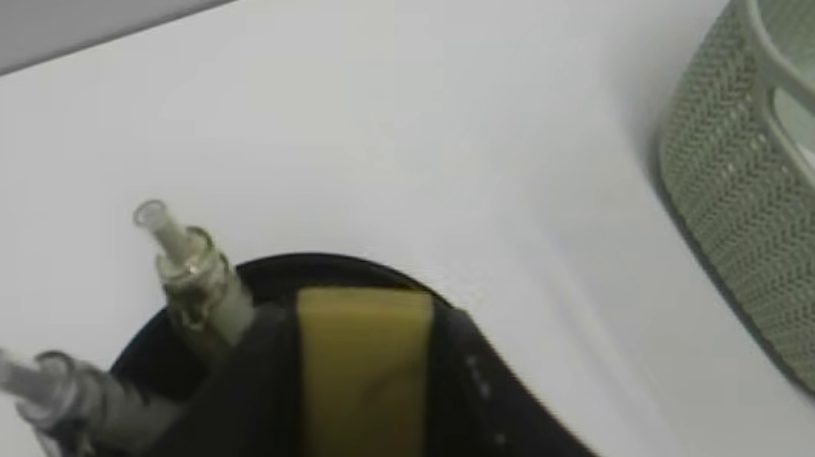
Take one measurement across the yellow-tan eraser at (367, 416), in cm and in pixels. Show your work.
True size ≈ 1.7 cm
Endpoints: (304, 416), (425, 416)
Size in the image = 425 − 304 = 121 px
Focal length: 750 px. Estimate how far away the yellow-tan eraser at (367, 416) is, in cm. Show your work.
Depth = focal length × true size ÷ size in the image = 750 × 1.7 ÷ 121 = 10.5 cm
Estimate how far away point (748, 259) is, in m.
0.240
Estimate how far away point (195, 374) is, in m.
0.138
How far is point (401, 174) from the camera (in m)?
0.272
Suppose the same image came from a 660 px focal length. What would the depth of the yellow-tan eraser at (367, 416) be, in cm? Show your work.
Depth = focal length × true size ÷ size in the image = 660 × 1.7 ÷ 121 = 9.3 cm
